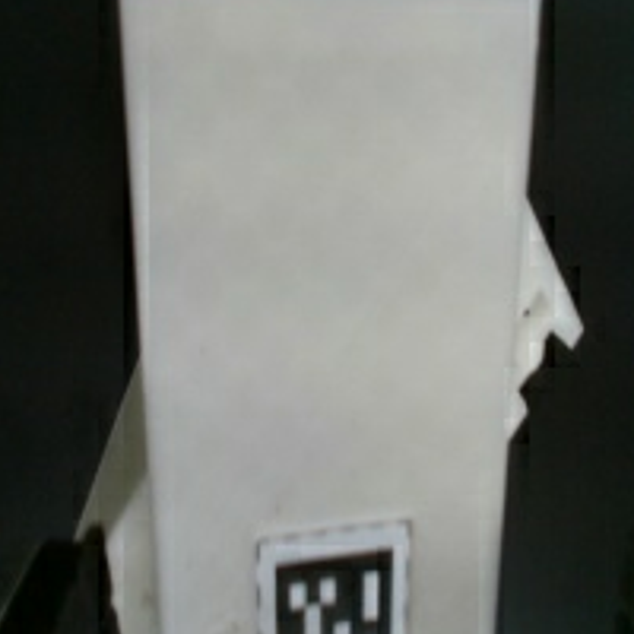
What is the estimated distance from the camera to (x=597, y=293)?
26.7 centimetres

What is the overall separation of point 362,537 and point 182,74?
48 millimetres

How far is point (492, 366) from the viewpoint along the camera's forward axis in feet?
0.252

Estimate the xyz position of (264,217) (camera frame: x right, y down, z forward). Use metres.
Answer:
(-0.007, -0.008, 0.070)

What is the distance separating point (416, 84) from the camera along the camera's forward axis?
69 millimetres

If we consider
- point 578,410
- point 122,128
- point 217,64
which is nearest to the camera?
point 217,64

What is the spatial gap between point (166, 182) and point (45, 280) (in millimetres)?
190

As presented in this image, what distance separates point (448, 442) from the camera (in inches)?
3.09

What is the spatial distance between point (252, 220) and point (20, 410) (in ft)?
0.700

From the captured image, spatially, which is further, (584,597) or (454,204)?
(584,597)

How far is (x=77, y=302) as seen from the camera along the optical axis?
0.764 feet

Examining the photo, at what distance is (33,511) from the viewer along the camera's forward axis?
0.805ft

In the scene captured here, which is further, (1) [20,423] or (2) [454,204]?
(1) [20,423]

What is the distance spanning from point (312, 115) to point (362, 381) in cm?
2.3

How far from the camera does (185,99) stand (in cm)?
6.7

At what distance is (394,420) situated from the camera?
0.077 meters

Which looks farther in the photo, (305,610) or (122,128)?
(122,128)

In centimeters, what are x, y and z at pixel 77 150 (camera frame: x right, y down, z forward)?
(-10.4, -4.1, 22.3)

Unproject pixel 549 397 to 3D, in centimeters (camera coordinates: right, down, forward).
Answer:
(12.8, 2.5, 27.3)

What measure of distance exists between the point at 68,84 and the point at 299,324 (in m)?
0.187

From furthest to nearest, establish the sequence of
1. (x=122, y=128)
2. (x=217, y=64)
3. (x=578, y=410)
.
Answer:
(x=578, y=410)
(x=122, y=128)
(x=217, y=64)

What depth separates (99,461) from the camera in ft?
0.807

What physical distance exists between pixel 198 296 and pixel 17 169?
190mm
